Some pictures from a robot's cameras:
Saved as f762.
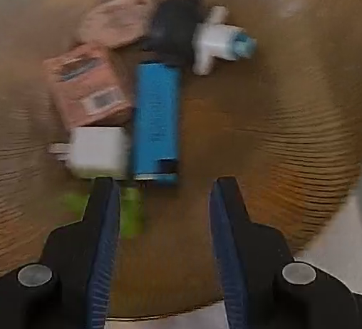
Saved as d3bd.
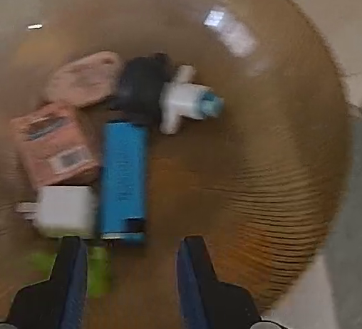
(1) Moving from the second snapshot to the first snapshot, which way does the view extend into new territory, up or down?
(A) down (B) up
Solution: A
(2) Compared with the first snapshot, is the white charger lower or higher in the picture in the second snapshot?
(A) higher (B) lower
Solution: B
